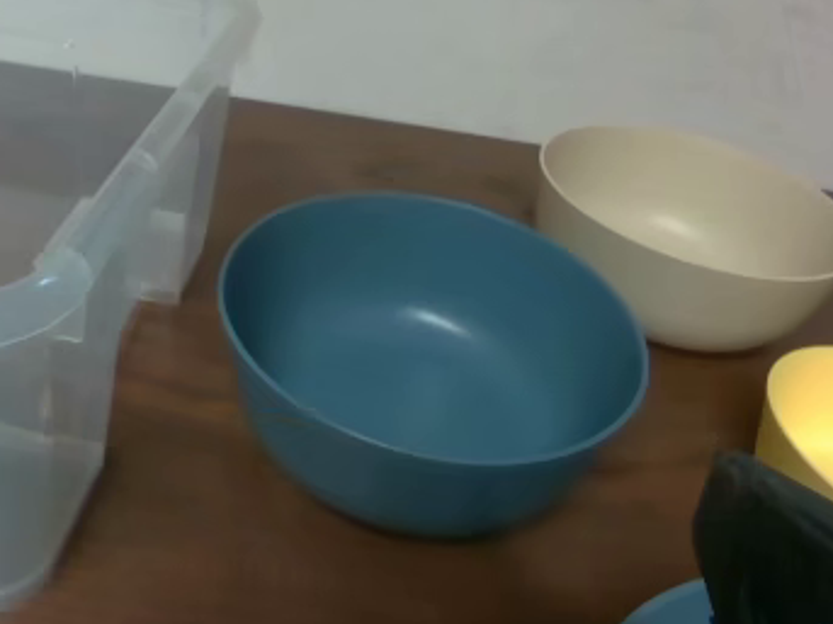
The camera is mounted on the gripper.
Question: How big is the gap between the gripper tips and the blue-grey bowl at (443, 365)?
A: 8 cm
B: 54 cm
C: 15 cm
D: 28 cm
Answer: D: 28 cm

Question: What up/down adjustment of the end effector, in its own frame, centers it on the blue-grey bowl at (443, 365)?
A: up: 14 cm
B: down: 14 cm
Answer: B: down: 14 cm

